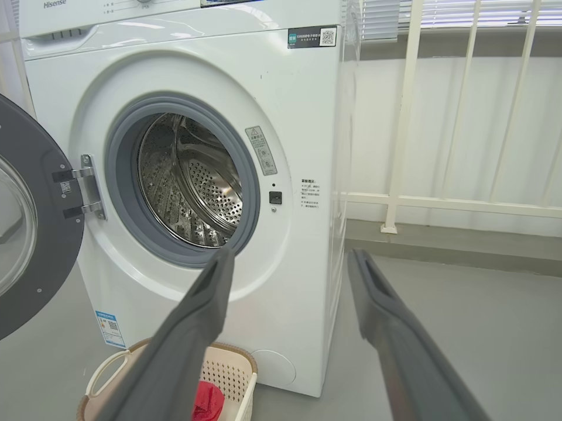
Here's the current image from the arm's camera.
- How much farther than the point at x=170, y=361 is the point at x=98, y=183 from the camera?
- 55.7 centimetres.
